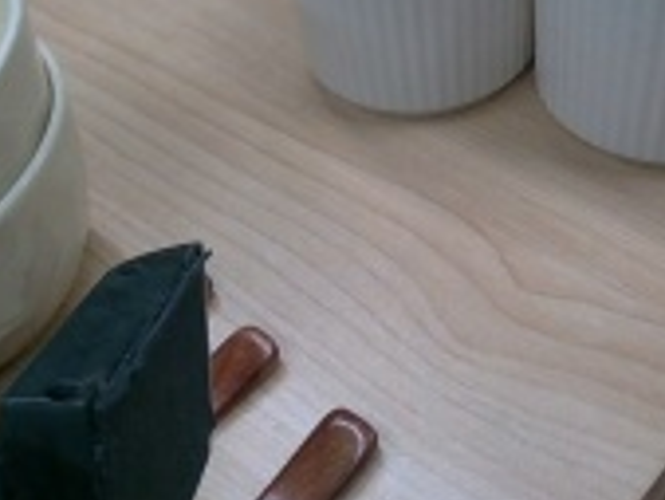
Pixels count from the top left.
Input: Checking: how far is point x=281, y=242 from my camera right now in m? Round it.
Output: 0.27 m
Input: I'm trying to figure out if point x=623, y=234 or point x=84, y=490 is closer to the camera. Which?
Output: Point x=84, y=490
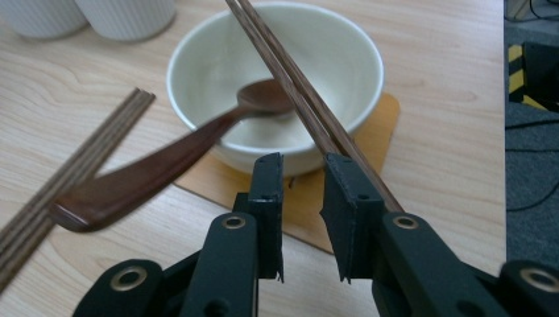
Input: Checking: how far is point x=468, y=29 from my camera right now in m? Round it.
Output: 0.28 m
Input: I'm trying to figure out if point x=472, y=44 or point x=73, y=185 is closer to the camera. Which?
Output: Point x=73, y=185
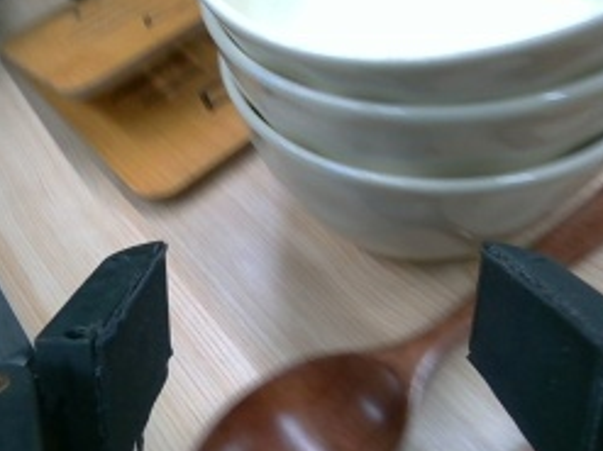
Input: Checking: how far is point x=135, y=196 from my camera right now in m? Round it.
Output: 0.21 m
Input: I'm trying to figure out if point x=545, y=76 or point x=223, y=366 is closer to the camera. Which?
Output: Point x=545, y=76
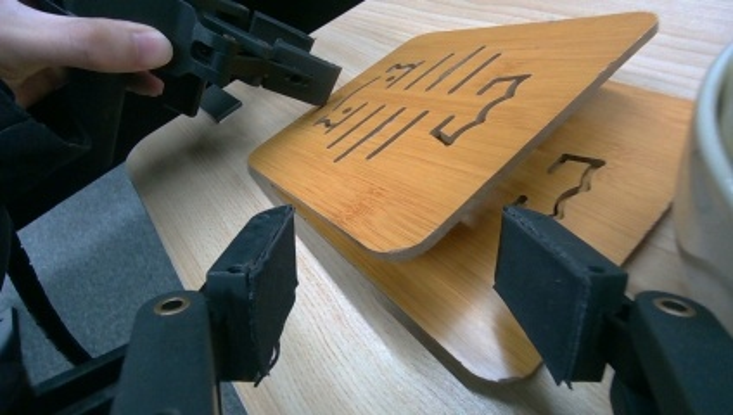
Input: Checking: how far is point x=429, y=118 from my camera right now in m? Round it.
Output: 0.15 m
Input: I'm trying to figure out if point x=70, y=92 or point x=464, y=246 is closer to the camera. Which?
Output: Point x=464, y=246
